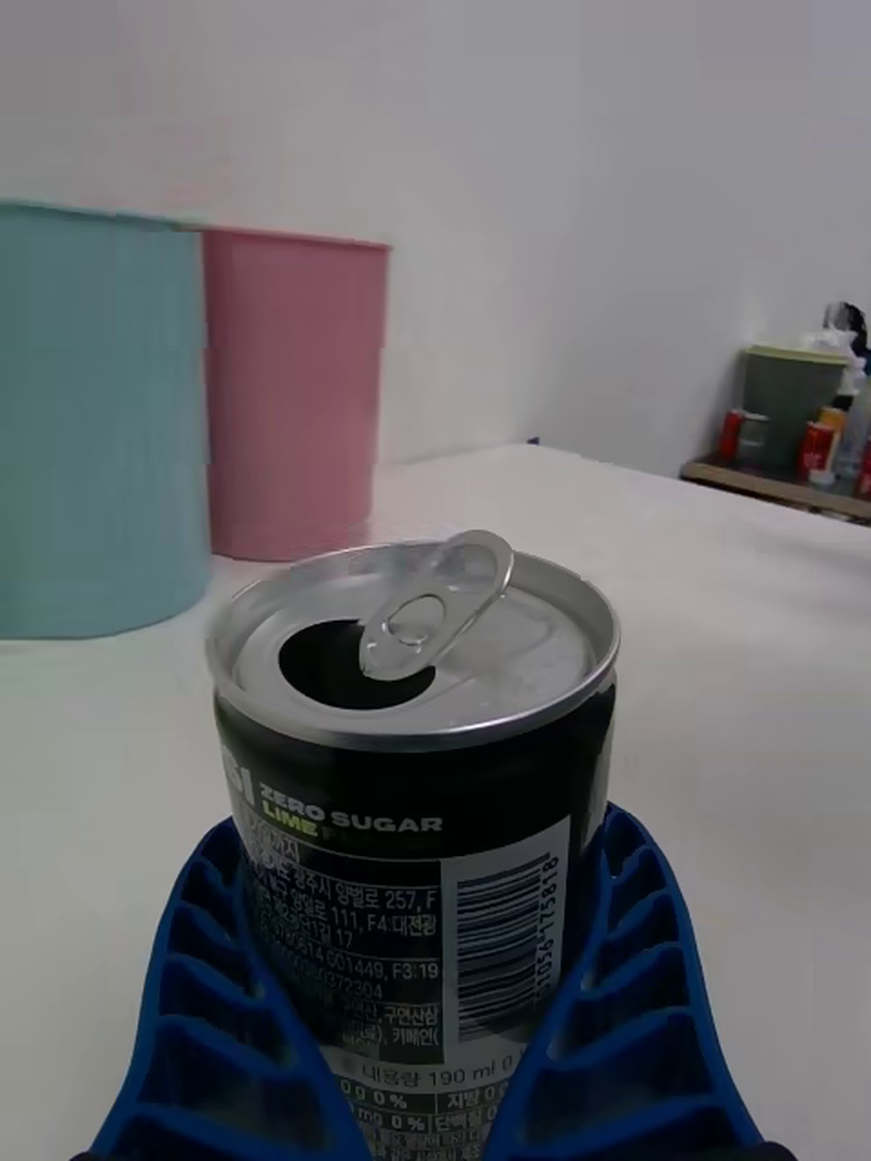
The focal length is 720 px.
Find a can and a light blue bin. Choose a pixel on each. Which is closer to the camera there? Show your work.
Can: at (733, 421), depth ≈ 155.4 cm
Light blue bin: at (100, 352), depth ≈ 35.4 cm
Compare the depths: 35.4 < 155.4
Answer: light blue bin
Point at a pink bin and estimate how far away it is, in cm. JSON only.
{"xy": [294, 352], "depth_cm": 47.2}
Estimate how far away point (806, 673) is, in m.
0.443
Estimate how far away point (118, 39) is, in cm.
45.8
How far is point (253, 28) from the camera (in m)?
0.520
